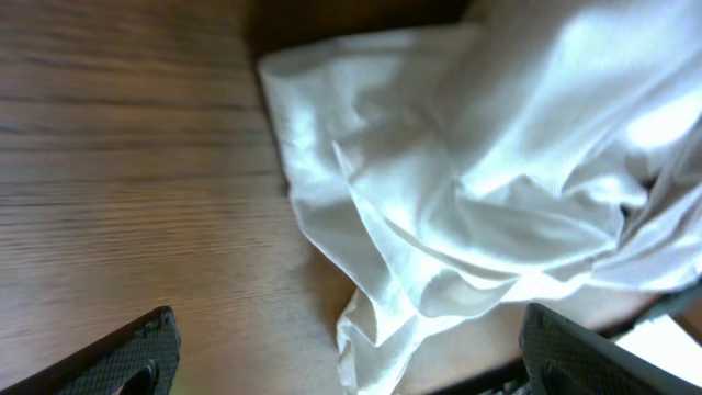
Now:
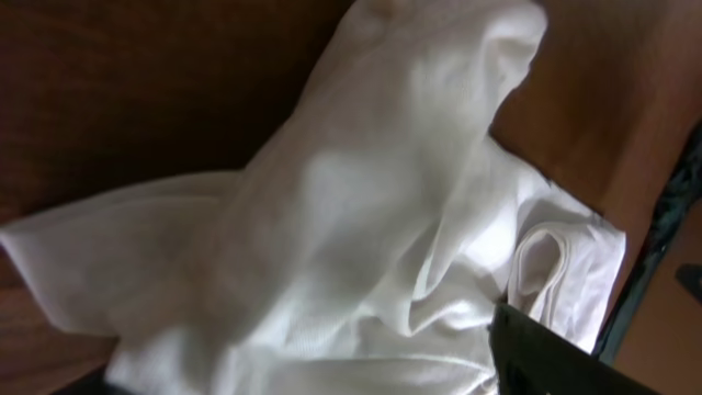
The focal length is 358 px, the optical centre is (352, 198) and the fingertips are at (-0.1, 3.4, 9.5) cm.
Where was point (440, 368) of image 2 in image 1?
[573, 229]
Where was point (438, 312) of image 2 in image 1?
[587, 182]
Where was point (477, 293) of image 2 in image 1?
[625, 172]
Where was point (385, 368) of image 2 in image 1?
[527, 219]
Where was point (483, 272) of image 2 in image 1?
[638, 152]
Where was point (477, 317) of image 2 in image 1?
[619, 195]
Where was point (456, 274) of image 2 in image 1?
[611, 150]
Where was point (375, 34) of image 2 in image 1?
out of view
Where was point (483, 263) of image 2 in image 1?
[641, 144]
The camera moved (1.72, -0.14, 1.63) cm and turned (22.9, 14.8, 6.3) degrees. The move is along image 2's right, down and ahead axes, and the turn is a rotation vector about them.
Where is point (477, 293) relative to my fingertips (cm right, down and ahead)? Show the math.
In image 1: (625, 172)
Lens distortion: small, but the parallax is too slight for a reliable depth
Depth by eye ~ 15.1 cm
Right of the camera = (x - centre x) * depth / focal length = (477 - 352) * 15.1 / 358 = 5.3 cm
Down from the camera = (y - centre y) * depth / focal length = (293 - 198) * 15.1 / 358 = 4.0 cm
From the fingertips = (right, down, depth) - fingertips = (5.3, 4.0, 15.1) - (-0.1, 3.4, 9.5) = (5.4, 0.6, 5.6) cm
Between the fingers? no
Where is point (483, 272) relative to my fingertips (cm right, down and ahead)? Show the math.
In image 1: (638, 152)
Lens distortion: too large to triangulate
Depth by eye ~ 16.2 cm
Right of the camera = (x - centre x) * depth / focal length = (483 - 352) * 16.2 / 358 = 5.9 cm
Down from the camera = (y - centre y) * depth / focal length = (272 - 198) * 16.2 / 358 = 3.3 cm
From the fingertips = (right, down, depth) - fingertips = (5.9, 3.3, 16.2) - (-0.1, 3.4, 9.5) = (6.0, -0.1, 6.7) cm
Between the fingers? no
